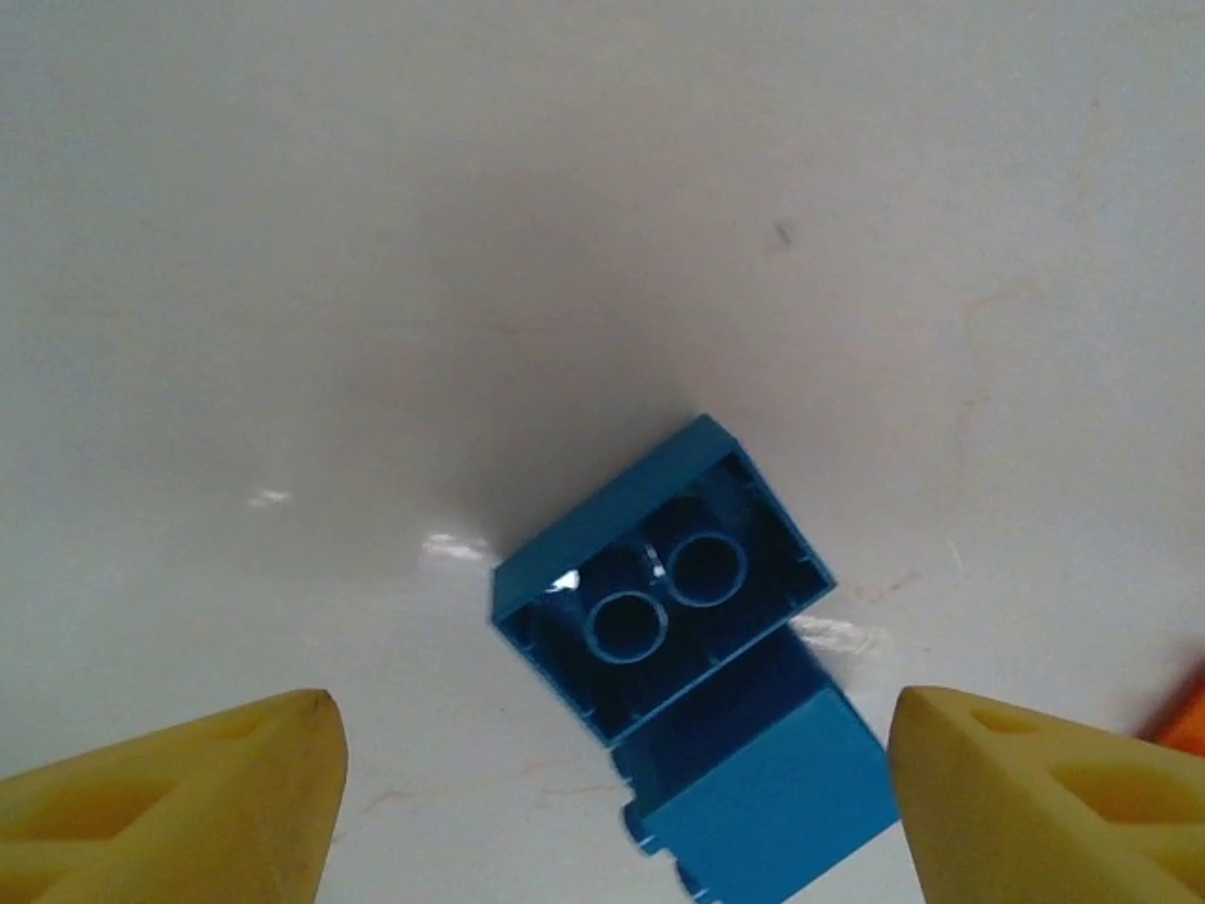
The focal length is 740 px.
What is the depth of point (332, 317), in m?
0.12
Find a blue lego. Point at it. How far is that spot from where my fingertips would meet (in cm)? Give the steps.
Where the fingertips would meet: at (615, 726), depth ≈ 9.4 cm
Blue lego: at (650, 603), depth ≈ 12.0 cm
Ahead = object depth - fingertip depth = 12.0 - 9.4 = 2.6 cm
Right of the fingertips ≈ 0.6 cm
Down from the fingertips ≈ -1.0 cm
Total distance = √(ahead² + right² + down²) = √(2.6² + 0.6² + (-1.0)²) = 2.8 cm
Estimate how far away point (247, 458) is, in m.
0.13
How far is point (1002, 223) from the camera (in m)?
0.13
